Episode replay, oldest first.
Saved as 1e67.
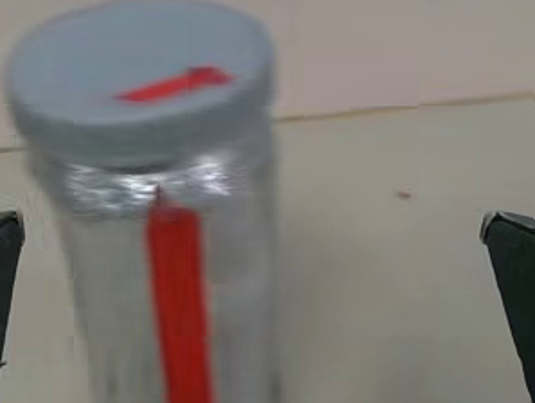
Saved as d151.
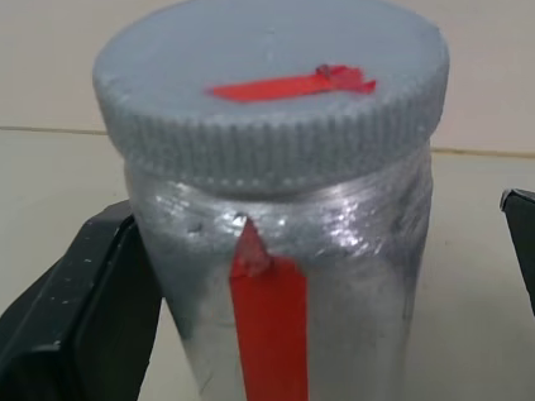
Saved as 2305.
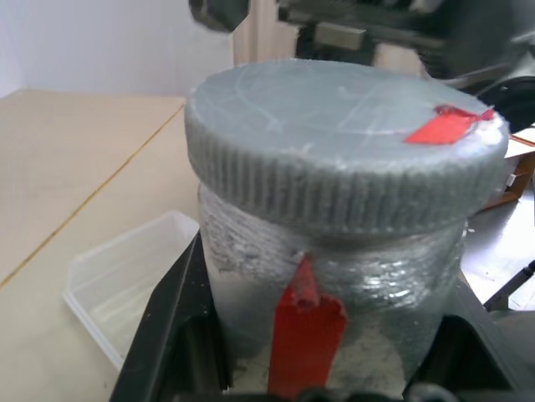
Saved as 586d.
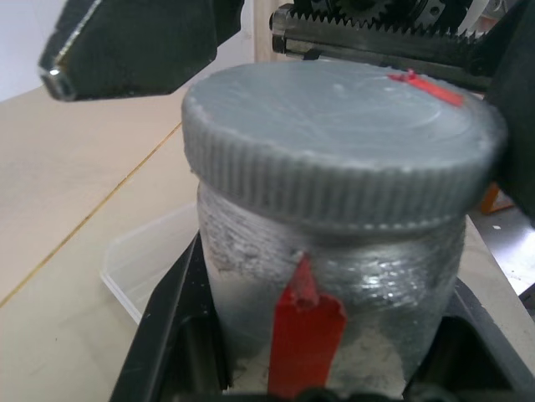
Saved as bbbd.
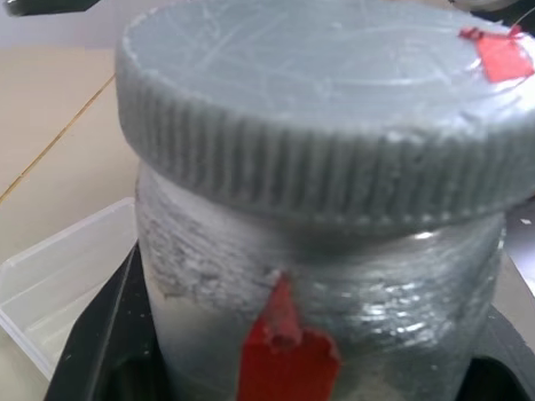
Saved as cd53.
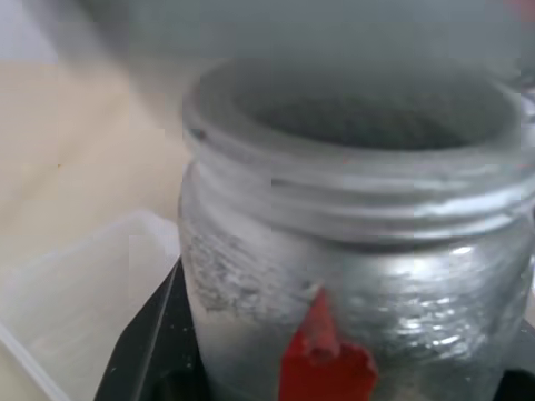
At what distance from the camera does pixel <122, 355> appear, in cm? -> 6.2 centimetres
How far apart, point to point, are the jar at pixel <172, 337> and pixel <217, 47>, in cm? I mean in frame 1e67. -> 5.7 centimetres
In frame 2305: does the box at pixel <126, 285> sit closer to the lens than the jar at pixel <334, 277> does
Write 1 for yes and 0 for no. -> 0
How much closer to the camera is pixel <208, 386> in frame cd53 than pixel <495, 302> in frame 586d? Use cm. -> 16.7 centimetres
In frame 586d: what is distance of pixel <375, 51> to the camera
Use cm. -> 9.9 centimetres
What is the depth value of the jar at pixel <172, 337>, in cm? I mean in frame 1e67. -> 14.1 centimetres
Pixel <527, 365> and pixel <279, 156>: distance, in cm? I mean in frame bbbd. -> 4.7 centimetres
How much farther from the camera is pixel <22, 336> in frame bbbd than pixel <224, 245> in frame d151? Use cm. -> 16.1 centimetres
